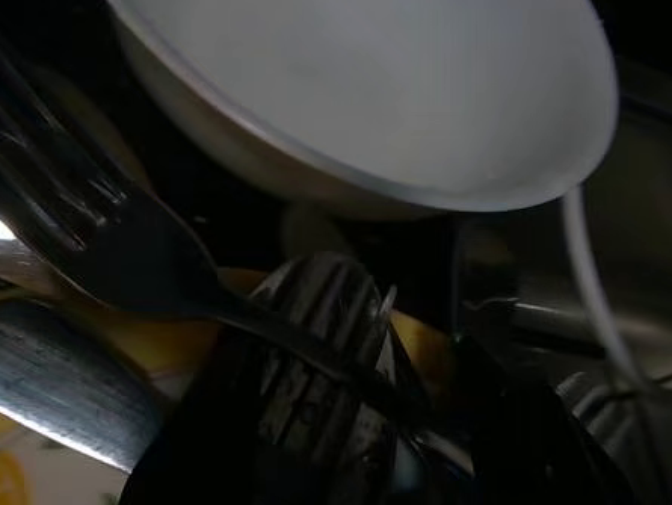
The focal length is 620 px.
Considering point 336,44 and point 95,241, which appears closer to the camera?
point 95,241

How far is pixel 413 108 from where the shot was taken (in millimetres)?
191

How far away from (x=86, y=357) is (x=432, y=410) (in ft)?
0.196

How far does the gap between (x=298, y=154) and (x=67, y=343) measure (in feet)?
0.179

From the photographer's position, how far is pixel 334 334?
0.374ft

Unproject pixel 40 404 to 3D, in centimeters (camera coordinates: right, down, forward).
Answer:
(-4.8, 2.4, 9.7)

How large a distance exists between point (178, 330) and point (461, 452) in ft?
0.175

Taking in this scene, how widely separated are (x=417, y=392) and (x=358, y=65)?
11.5 cm

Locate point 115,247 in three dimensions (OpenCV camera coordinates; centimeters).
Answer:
(-3.7, -0.1, 10.3)

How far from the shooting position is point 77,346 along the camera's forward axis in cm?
9.9

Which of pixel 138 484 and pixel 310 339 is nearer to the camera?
pixel 138 484

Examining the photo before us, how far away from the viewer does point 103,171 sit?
10.3 centimetres

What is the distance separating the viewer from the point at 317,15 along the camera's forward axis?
0.625 ft

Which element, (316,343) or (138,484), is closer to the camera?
(138,484)

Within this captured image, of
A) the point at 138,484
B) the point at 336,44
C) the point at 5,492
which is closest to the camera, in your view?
the point at 138,484

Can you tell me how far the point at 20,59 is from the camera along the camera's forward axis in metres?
0.106

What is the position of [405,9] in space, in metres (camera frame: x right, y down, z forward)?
(0.022, -0.076, 0.197)

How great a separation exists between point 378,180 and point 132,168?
1.85 inches

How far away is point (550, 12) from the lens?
0.184 metres

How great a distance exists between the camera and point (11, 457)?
0.103 meters

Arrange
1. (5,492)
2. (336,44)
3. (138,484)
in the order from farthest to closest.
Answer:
1. (336,44)
2. (5,492)
3. (138,484)

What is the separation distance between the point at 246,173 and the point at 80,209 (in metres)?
0.048

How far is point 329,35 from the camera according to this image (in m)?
0.190
